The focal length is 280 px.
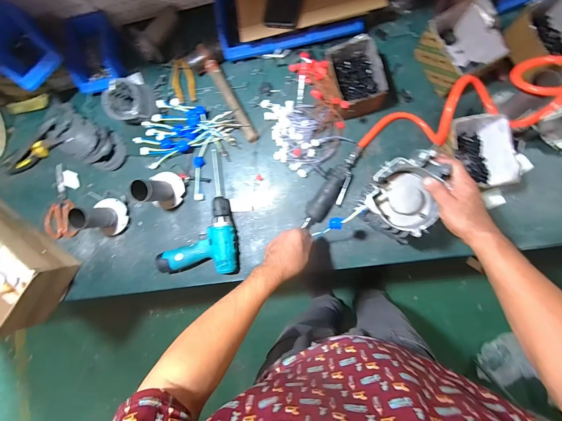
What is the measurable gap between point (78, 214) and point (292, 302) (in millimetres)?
999

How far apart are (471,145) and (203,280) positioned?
73.4 cm

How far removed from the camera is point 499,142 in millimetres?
591

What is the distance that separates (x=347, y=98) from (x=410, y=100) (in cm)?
16.2

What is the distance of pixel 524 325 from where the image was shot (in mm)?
357

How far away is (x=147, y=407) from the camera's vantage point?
0.273 m

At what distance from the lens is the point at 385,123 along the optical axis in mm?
673

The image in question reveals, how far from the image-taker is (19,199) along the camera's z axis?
0.843 meters

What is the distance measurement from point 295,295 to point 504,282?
1.094 m

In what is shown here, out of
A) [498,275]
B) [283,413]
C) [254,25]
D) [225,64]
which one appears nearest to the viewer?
[283,413]

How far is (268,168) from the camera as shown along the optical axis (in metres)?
0.727

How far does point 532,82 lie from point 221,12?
0.689 m

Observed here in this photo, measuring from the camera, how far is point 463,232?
0.431 meters

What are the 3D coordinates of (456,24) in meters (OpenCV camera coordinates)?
(0.402, -0.425, 0.648)

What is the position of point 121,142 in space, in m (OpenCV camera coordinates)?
(-0.434, -0.186, 0.771)

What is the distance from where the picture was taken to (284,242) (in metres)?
0.540

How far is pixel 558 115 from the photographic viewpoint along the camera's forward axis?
603 millimetres

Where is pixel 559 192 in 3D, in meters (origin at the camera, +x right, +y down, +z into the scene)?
(0.620, -0.041, 0.631)

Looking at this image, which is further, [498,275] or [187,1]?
[187,1]

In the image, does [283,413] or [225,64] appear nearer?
[283,413]

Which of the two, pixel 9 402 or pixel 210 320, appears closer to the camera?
pixel 210 320

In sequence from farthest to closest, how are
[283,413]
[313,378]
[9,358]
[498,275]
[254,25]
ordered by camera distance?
[9,358]
[254,25]
[498,275]
[313,378]
[283,413]

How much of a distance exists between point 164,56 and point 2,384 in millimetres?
1945
